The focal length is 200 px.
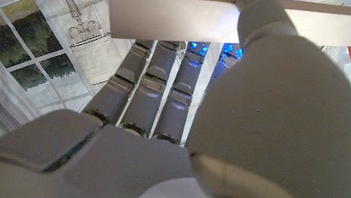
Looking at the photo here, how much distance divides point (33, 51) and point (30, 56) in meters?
0.019

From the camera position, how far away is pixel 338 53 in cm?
53.2

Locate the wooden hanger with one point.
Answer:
(177,12)

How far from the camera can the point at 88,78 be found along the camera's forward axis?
1.844ft

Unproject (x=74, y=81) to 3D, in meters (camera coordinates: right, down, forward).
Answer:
(-0.276, -0.044, 0.568)

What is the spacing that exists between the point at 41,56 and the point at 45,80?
0.212 ft

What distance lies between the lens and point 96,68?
546 millimetres

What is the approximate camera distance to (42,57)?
53.2 centimetres

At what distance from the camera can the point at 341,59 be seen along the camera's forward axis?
540 mm

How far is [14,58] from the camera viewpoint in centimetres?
53.2

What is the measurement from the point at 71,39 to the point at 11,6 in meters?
0.134

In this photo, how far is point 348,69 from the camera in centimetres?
55.6

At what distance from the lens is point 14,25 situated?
49.0cm

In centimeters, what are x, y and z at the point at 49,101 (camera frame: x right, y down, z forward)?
(-36.4, 0.6, 60.4)
